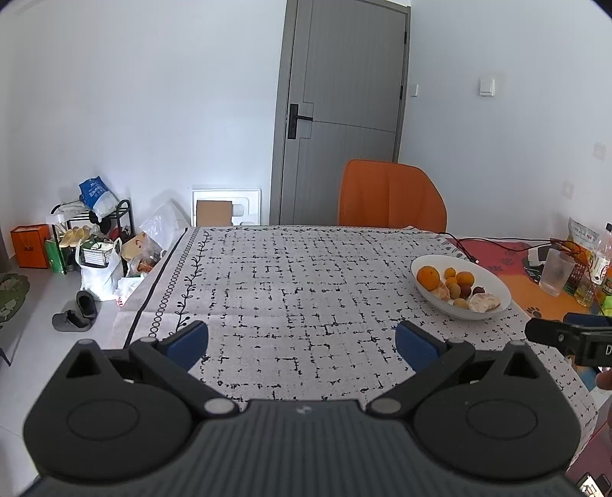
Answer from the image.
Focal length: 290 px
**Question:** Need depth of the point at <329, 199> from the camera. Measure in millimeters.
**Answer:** I'd say 1982 millimeters.

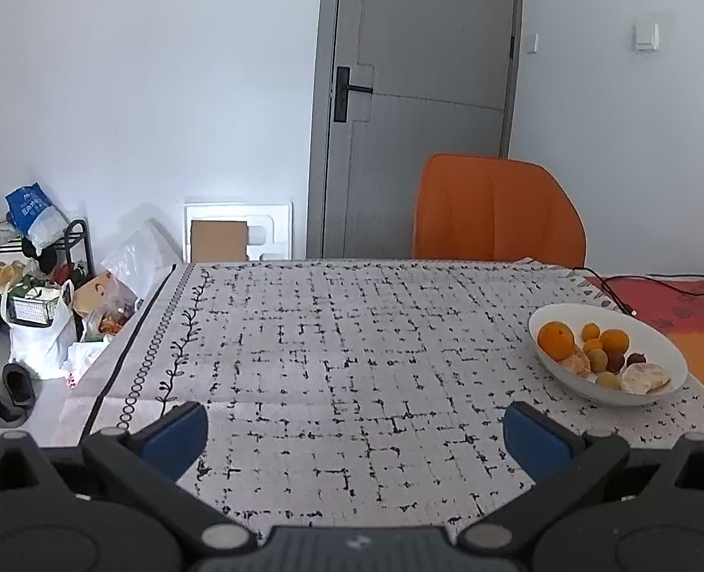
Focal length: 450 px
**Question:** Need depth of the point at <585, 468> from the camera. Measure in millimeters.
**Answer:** I'd say 74 millimeters.

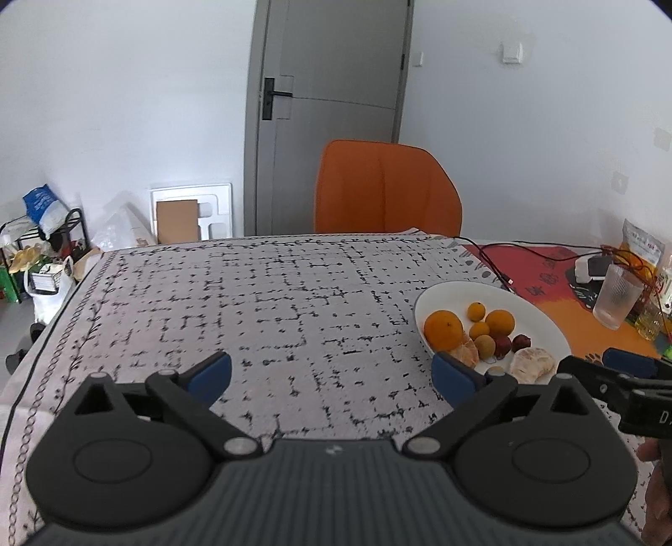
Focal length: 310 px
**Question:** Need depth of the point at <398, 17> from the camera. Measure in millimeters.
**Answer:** I'd say 1312 millimeters.

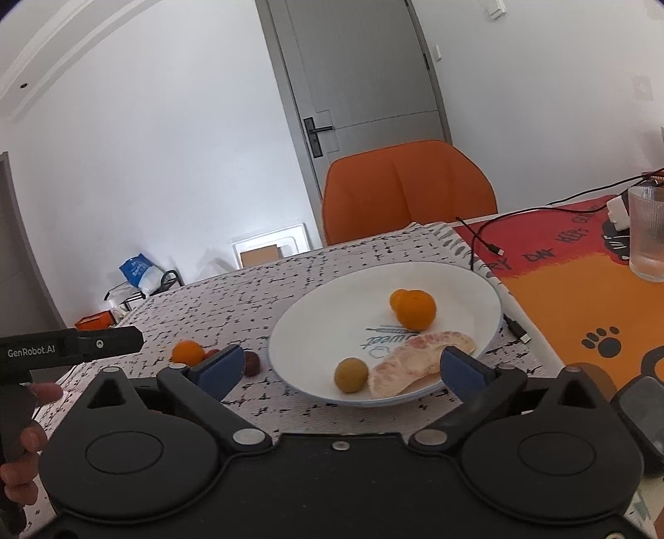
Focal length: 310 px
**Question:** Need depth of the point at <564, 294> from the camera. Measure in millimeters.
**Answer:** I'd say 275 millimeters.

